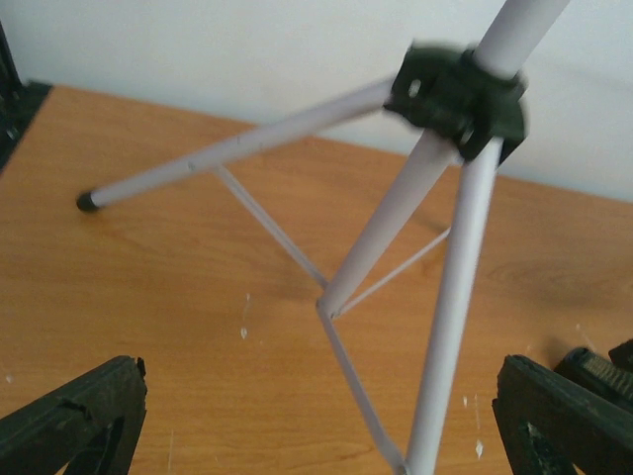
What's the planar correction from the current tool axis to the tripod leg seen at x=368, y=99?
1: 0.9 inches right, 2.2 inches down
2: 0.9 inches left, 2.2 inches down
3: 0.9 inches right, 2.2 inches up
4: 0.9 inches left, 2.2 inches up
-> 3: 0.9 inches right, 2.2 inches up
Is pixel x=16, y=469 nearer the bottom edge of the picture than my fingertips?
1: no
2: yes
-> 2: yes
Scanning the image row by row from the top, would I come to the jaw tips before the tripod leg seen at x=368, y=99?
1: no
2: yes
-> 1: no
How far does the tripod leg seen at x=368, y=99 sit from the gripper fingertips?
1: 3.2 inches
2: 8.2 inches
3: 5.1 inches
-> 3: 5.1 inches
